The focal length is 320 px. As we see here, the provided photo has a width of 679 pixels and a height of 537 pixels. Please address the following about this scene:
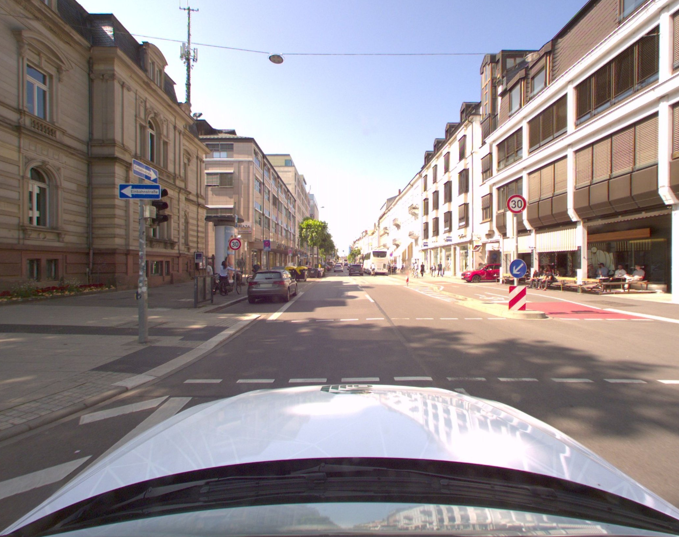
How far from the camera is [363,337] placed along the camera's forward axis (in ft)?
22.4

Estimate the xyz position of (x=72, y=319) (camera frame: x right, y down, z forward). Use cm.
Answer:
(-708, 134, 852)

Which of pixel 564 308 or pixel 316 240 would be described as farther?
pixel 316 240

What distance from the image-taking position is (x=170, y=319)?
8.96m

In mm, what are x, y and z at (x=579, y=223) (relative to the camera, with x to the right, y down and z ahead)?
(12519, -2319, 16431)

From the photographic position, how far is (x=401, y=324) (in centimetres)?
806

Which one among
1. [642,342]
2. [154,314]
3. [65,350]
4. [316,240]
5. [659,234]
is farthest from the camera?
[316,240]

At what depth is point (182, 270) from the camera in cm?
2304

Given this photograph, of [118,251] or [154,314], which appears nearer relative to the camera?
[154,314]

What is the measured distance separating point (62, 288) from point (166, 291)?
4253 millimetres

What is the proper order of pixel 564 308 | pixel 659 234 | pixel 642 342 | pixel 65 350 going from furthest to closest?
1. pixel 659 234
2. pixel 564 308
3. pixel 642 342
4. pixel 65 350

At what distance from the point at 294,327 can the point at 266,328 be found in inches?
27.4

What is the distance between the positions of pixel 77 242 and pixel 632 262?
92.2 feet

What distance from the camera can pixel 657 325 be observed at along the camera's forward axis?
26.8ft

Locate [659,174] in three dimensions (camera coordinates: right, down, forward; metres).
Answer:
(12.01, -3.49, 11.75)

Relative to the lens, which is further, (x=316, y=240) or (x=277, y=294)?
(x=316, y=240)

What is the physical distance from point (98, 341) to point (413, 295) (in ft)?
43.1

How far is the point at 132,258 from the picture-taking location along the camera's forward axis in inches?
684

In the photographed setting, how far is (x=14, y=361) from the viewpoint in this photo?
16.5ft

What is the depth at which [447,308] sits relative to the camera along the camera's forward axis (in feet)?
36.2

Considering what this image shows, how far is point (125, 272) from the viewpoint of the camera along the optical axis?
666 inches

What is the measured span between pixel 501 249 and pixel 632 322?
1660 centimetres

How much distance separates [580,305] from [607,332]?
5.40 m
